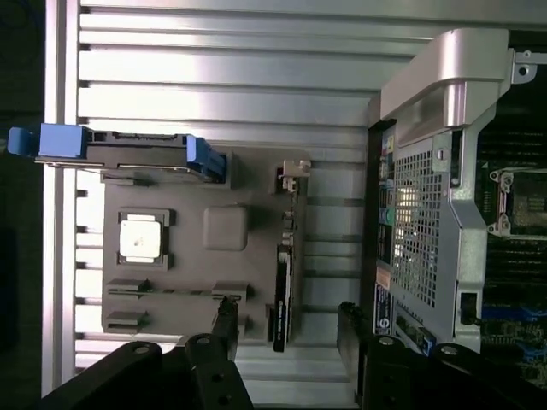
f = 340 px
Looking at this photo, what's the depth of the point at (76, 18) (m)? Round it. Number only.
0.37
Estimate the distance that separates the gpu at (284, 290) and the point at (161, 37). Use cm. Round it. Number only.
30
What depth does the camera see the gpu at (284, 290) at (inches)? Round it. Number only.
11
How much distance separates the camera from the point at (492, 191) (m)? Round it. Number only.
0.35
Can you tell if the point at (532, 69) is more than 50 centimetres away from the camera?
no
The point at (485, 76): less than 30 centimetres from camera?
yes
